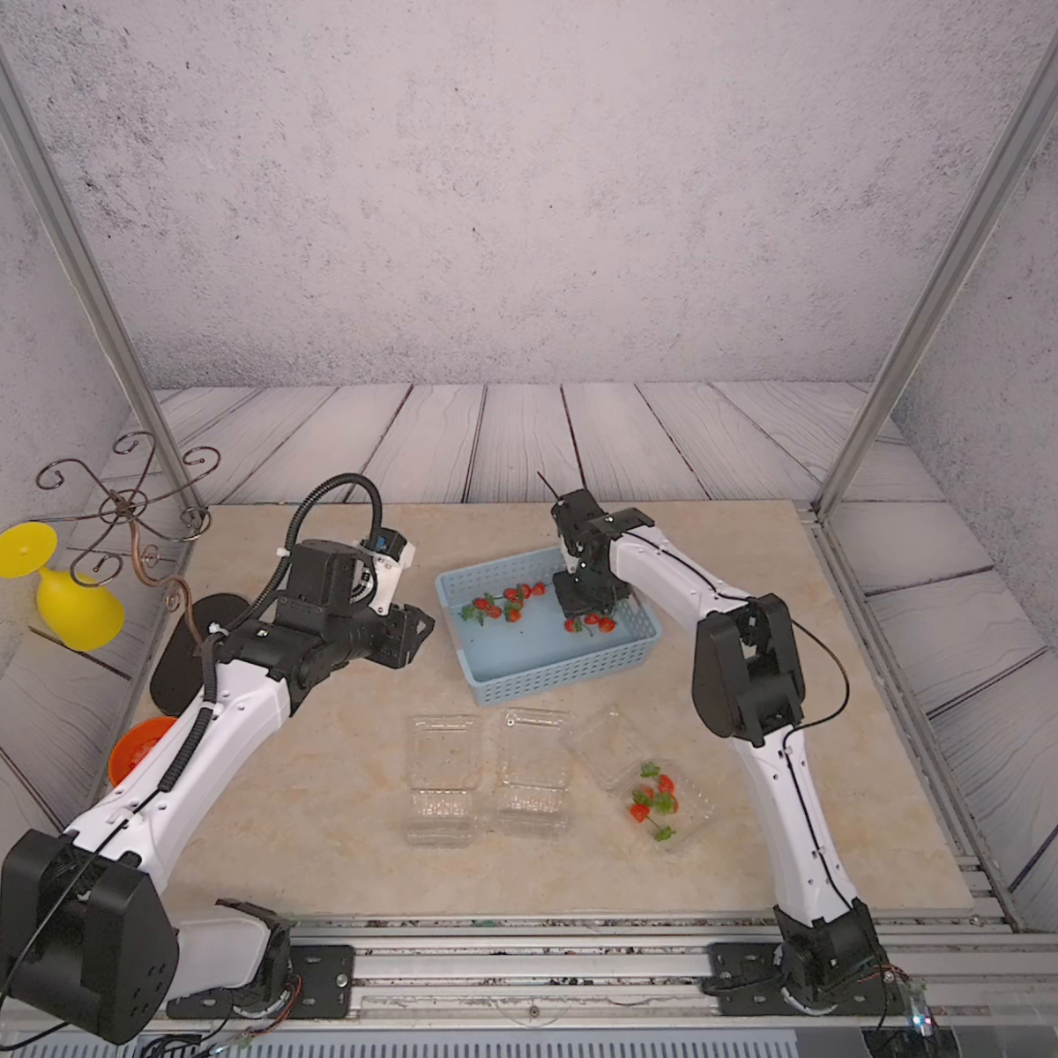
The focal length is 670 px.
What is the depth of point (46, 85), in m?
0.768
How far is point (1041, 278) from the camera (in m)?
0.794
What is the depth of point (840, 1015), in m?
0.718
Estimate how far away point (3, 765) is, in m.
0.766
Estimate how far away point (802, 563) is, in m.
1.154
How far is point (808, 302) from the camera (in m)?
0.975
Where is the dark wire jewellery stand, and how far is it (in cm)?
(129, 502), 80.2 cm
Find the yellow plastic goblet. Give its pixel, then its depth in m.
(79, 610), 0.789 m
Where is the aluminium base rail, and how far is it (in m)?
(402, 965), 0.760 m
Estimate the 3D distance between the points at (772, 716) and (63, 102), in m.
1.047
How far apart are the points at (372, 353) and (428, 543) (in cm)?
33.9
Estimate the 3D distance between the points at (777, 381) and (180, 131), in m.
0.921
